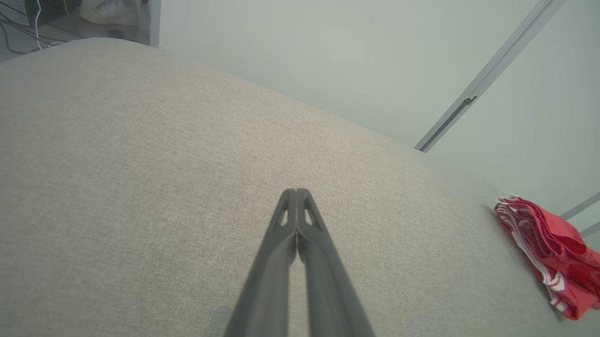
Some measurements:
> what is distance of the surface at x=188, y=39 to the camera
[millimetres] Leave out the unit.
670
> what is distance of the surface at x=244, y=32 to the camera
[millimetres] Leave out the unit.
655
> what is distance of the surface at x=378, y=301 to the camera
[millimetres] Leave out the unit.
217
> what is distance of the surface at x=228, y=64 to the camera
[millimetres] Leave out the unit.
715
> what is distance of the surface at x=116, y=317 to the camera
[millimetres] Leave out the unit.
141
